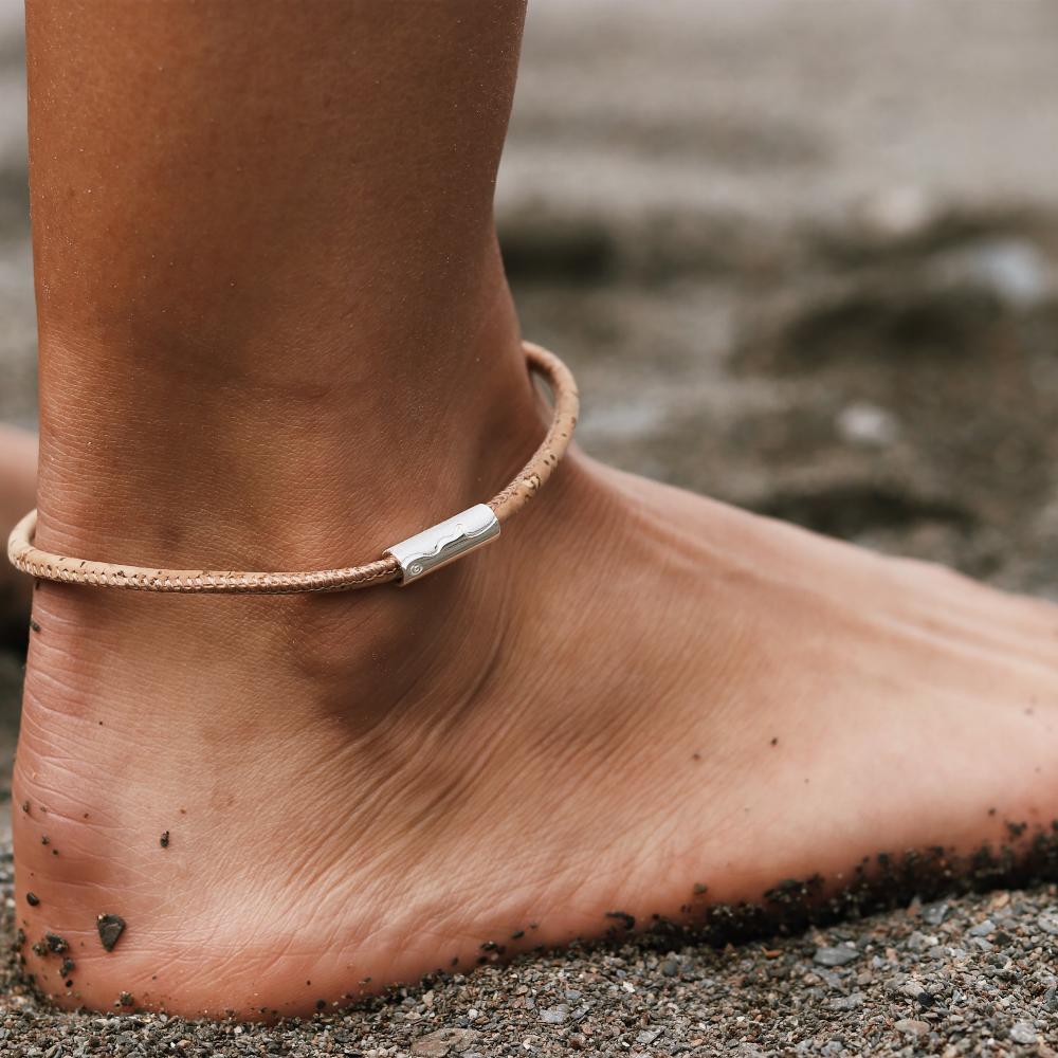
How much distance separates the camera from the engraved metal clasp near (x=444, y=542)? A rough figure will do. Answer in a sentence.

The engraved metal clasp near (x=444, y=542) appears at a camera distance of 339mm.

Need depth of the point at (x=675, y=740) from the camera. A rough figure will do. Answer in a sentence.

Seen from the camera, the point at (x=675, y=740) lies at a depth of 377mm.

How far from the camera would you say the point at (x=397, y=154) is? A rough figure will do. Answer in a sentence.

The range from the camera to the point at (x=397, y=154) is 320mm.

Tell me if the point at (x=61, y=42) is nearer to the camera than 100mm.

no

Need depth of the point at (x=124, y=742) from the camera. A rough figure will do. Answer in a sentence.

The camera's distance to the point at (x=124, y=742) comes out to 338mm.

